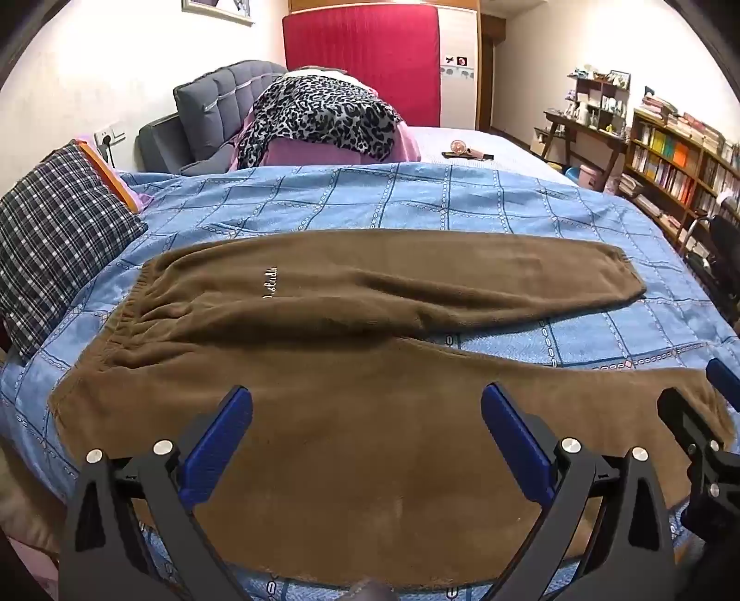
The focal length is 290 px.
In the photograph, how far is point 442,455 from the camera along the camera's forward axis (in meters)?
0.211

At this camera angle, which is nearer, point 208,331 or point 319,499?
point 319,499

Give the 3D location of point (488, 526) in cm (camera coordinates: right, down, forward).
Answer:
(9.7, 17.3, 16.0)

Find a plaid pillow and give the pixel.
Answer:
(60, 231)

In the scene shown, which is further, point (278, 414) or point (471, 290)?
point (471, 290)

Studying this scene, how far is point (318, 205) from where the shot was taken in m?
0.556

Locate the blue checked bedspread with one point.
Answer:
(416,199)

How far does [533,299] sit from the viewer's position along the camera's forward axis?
1.089 feet

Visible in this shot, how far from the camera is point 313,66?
149.6 centimetres

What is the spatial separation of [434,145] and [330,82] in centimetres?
87.3

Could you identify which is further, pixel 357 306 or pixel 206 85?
pixel 206 85

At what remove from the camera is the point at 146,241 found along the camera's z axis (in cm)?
48.1

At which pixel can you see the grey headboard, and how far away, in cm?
(222, 102), 105.5 cm

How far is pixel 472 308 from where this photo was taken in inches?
13.21

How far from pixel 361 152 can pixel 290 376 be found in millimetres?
924

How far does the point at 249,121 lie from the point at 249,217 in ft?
3.670

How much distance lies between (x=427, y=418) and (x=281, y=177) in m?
0.617

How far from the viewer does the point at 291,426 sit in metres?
0.236

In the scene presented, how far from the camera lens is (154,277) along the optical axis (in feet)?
1.213

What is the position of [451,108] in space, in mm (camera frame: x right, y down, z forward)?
(1084, -2510, 2879)
